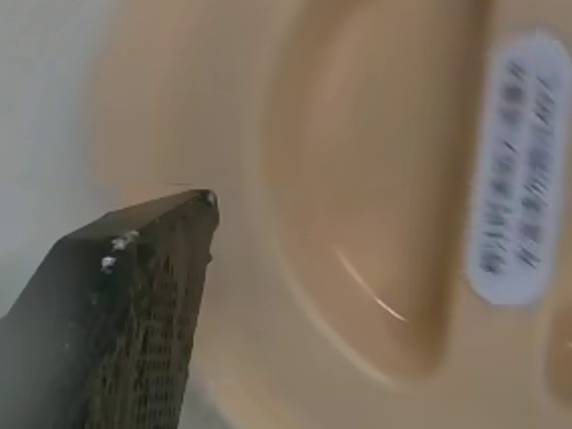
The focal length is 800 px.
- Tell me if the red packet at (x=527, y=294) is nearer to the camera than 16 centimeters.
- Not in frame
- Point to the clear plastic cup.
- Not in this picture
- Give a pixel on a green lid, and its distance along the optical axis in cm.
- Can't see any green lid
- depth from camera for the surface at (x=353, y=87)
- 12.4 centimeters
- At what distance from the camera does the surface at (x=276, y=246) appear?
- 12.0 centimeters
